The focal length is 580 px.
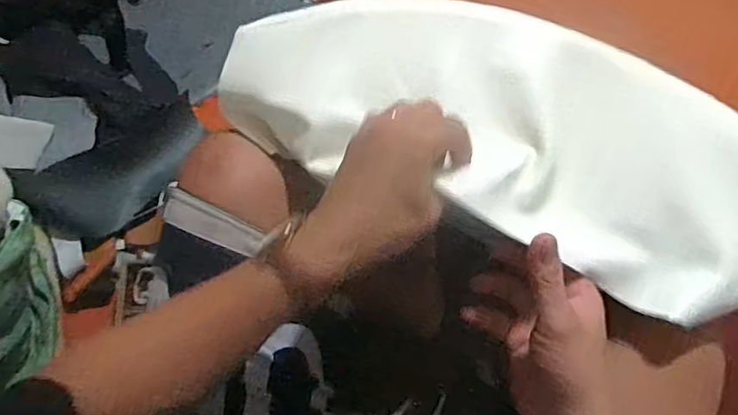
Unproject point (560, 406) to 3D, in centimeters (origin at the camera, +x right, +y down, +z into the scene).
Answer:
(12.7, 13.2, 39.7)

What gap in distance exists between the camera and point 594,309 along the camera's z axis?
16.80 inches

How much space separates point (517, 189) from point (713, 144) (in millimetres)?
154

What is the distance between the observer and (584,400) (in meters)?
0.387

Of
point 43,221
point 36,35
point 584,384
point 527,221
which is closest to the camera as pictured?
point 584,384

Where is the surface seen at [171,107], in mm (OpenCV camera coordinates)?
(-321, -163, 940)

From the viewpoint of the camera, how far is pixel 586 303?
43.0 centimetres

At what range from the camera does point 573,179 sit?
45.6 cm

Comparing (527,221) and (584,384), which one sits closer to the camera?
(584,384)

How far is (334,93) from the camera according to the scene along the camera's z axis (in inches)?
19.42

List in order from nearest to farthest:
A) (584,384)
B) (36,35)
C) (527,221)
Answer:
(584,384), (527,221), (36,35)

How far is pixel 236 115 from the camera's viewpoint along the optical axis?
0.502 m

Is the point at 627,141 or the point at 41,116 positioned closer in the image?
the point at 627,141

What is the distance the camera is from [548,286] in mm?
388

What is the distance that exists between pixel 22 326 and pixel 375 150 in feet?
1.810

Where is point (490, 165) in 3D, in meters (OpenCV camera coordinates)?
(0.092, -0.032, 0.438)

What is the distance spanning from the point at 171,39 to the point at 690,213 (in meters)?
0.896

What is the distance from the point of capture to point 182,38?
3.405 feet

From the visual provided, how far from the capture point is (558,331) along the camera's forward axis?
0.389 metres

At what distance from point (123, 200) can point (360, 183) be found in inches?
23.58

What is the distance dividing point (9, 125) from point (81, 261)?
0.729 feet

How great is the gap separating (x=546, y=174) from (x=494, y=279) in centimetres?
9.4

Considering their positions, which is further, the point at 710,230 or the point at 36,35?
the point at 36,35
